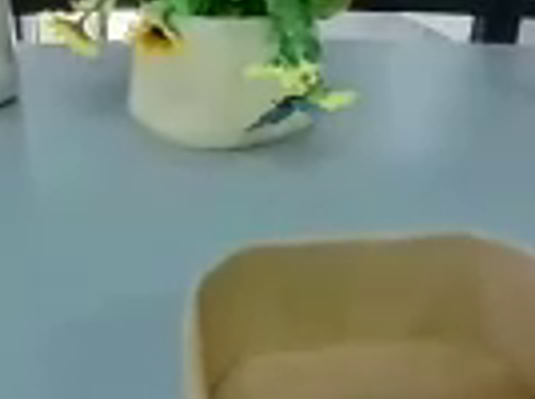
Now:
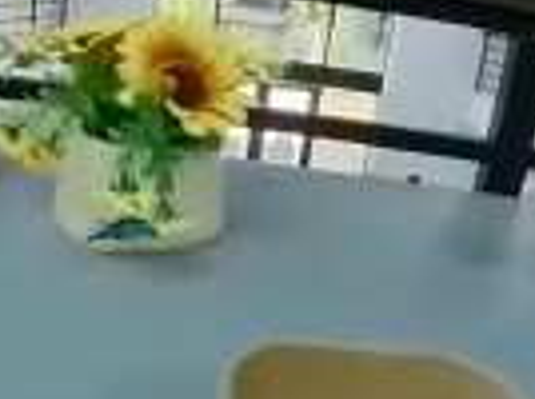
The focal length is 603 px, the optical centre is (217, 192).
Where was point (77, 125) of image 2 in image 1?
[183, 1]
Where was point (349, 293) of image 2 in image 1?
[482, 149]
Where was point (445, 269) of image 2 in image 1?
out of view
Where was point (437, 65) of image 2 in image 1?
out of view
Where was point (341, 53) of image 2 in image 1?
out of view
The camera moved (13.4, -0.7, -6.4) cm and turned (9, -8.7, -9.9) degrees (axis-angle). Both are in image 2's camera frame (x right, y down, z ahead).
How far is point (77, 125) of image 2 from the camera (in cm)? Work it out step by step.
Match in image 1: (183, 1)
Lens distortion: small
Corrected for the turn = (183, 1) rotated by (-9, 8.7, 9.9) degrees = (299, 105)
Shift in x = 299 - 77 = 222 px
Pixels from centre = 299 - 217 = 82 px
Depth = (focal length * move right - pixels from centre * move ahead) / shift = (603 * 13.4 - 82 * (-6.4)) / 222 = (8080.2 - (-524.8)) / 222 = 8605 / 222 = 38.8 cm
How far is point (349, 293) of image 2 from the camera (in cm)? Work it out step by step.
Match in image 1: (482, 149)
Lens distortion: too large to triangulate
Estimated depth: about 40.6 cm
